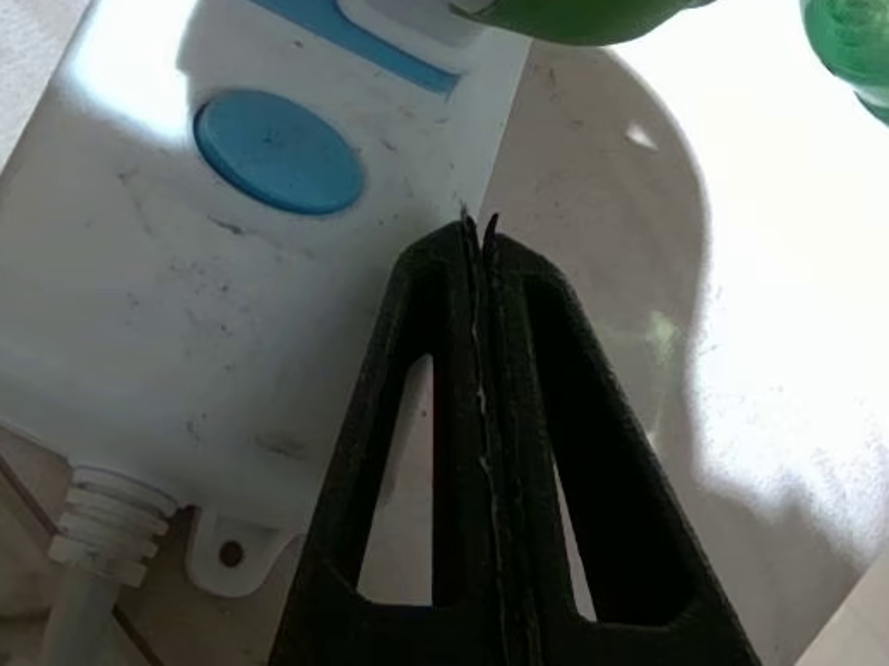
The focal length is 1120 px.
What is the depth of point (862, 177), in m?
0.225
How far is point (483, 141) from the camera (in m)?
0.142
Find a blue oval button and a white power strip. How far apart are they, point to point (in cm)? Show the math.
Blue oval button: at (269, 144), depth ≈ 12.9 cm
White power strip: at (146, 333), depth ≈ 12.2 cm
Gap across the image ≈ 2.5 cm
Depth gap = 12.9 - 12.2 = 0.7 cm
Straight-line distance = √(gap across the image² + depth gap²) = √(2.5² + 0.7²) = 2.6 cm
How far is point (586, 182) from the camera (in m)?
0.196
